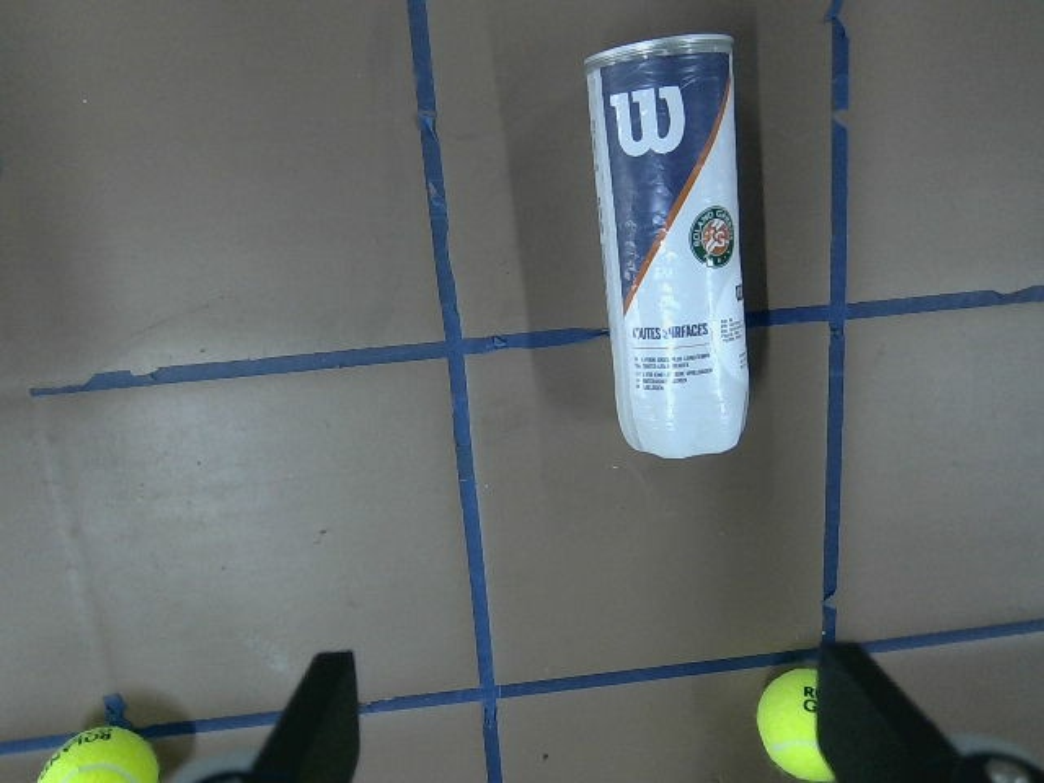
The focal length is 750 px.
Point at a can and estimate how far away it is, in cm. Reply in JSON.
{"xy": [658, 93], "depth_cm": 36.4}
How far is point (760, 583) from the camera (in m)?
0.510
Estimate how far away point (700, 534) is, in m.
0.497
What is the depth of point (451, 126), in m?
0.425
